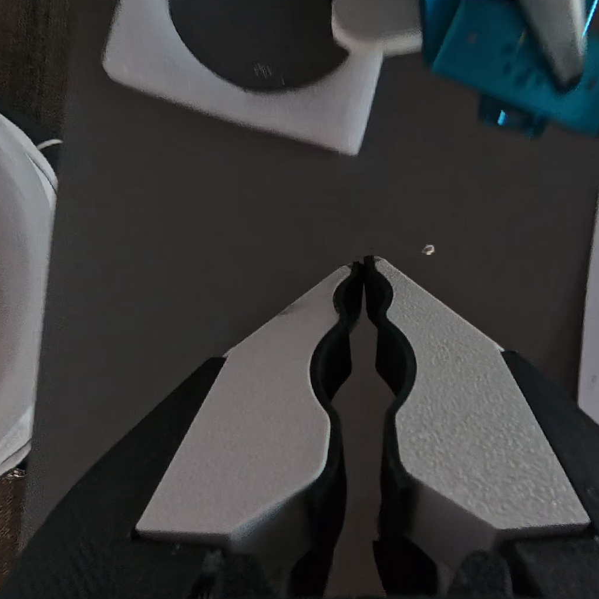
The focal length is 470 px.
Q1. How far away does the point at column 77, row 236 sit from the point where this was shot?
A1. Maybe 23.0 cm.

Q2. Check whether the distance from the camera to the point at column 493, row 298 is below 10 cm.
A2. no

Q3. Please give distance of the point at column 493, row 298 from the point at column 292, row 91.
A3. Just about 14.3 cm.

